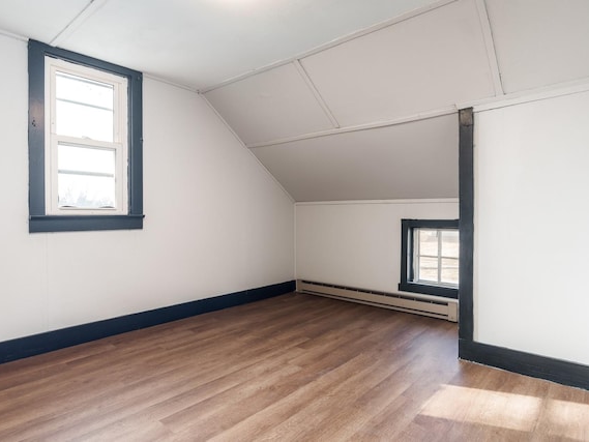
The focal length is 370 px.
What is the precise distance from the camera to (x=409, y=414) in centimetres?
187

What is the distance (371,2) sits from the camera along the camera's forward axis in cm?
211

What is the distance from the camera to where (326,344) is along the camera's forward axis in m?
2.85

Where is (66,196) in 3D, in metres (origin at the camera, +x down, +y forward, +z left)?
(-0.19, 2.80, 1.72)

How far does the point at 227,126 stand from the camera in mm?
3894

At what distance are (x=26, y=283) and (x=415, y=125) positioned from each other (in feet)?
10.1

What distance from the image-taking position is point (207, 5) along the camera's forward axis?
2.12 m

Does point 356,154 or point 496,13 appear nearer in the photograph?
point 496,13

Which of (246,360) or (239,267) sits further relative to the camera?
(239,267)

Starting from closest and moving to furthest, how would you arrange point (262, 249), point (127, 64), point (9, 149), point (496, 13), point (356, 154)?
point (496, 13) < point (9, 149) < point (127, 64) < point (356, 154) < point (262, 249)

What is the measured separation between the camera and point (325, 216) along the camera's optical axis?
14.6 ft

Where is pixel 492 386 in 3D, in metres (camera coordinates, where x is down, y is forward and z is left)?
(0.96, 2.18, -1.14)

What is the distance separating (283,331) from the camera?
3.14 meters

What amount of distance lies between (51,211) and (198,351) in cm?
147

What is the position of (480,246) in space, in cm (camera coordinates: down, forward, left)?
(17, 250, -123)

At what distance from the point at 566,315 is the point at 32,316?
3446 millimetres

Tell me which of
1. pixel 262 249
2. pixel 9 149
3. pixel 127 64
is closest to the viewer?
pixel 9 149

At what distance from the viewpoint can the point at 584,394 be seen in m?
2.07

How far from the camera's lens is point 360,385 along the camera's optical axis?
2.16 m

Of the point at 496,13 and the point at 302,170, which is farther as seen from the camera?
the point at 302,170

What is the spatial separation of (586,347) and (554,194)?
888mm

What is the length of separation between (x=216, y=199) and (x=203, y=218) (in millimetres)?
258

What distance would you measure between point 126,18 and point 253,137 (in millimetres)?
1784
